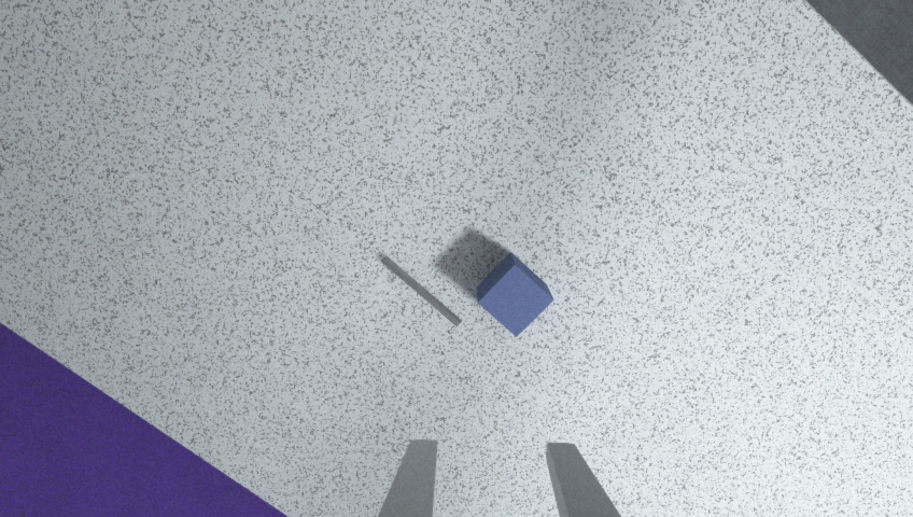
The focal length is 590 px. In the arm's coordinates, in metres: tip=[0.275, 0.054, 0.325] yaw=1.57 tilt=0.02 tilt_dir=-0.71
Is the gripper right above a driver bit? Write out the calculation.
Driver bit: at (421, 291)
Going straight down, the gripper lands at: (474, 217)
Gap right in the image ≈ -0.040 m
Gap up in the image ≈ -0.059 m
Image right, in the arm's axes = (cos(yaw), sin(yaw)) = (cos(1.57), sin(1.57)) = (0.001, 1.000)
Image up, in the arm's axes = (-sin(yaw), cos(yaw)) = (-1.000, 0.001)
Move = gap right × image right + gap up × image up = -0.040 × (0.001, 1.000) + (-0.059) × (-1.000, 0.001) = (0.059, -0.040) m
New position = tip + move = (0.275, 0.054) + (0.059, -0.040) = (0.334, 0.014) m
Distance to move = √(0.059² + (-0.040)²) = 0.071 m
Lined up (within 0.02 m)? 0.071 ≥ 0.02, so no
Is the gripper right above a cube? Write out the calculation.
Cube: at (514, 294)
Going straight down, the gripper lands at: (474, 217)
Gap right in the image ≈ 0.031 m
Gap up in the image ≈ -0.049 m
Image right, in the arm's axes = (cos(yaw), sin(yaw)) = (cos(1.57), sin(1.57)) = (0.001, 1.000)
Image up, in the arm's axes = (-sin(yaw), cos(yaw)) = (-1.000, 0.001)
Move = gap right × image right + gap up × image up = 0.031 × (0.001, 1.000) + (-0.049) × (-1.000, 0.001) = (0.049, 0.031) m
New position = tip + move = (0.275, 0.054) + (0.049, 0.031) = (0.324, 0.085) m
Distance to move = √(0.049² + 0.031²) = 0.058 m
Lined up (within 0.02 m)? 0.058 ≥ 0.02, so no
